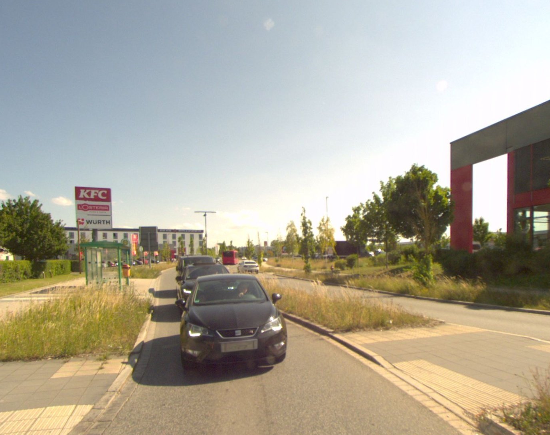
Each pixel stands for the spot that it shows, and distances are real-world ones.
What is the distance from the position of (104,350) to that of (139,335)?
1.46m

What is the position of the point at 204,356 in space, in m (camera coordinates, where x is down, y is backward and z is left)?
(1.89, -4.71, 0.95)

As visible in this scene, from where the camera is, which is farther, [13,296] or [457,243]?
[457,243]

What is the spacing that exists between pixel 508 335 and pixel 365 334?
3.26 m

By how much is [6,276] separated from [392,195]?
90.7 feet

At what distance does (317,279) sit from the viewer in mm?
26699

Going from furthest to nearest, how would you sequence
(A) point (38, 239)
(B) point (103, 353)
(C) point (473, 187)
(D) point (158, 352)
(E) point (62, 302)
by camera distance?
(C) point (473, 187), (A) point (38, 239), (E) point (62, 302), (D) point (158, 352), (B) point (103, 353)

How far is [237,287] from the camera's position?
6.74m

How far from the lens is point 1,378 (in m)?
5.43

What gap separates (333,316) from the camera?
25.6ft

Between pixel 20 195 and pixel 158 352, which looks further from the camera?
pixel 20 195

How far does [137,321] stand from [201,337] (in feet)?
17.2

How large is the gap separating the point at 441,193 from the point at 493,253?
6.81m

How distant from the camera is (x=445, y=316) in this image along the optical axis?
10.9 m

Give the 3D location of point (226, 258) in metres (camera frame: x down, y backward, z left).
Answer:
(8.62, -74.13, 9.66)

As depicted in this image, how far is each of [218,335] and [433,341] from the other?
15.0ft

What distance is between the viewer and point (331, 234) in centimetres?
4578

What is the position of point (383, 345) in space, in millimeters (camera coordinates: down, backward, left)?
(2486, -6715, -2128)

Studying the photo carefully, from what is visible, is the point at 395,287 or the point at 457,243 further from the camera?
the point at 457,243

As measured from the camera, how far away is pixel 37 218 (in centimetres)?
2893

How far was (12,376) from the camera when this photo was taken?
18.1ft

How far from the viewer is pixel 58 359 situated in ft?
20.4

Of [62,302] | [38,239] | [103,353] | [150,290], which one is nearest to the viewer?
[103,353]
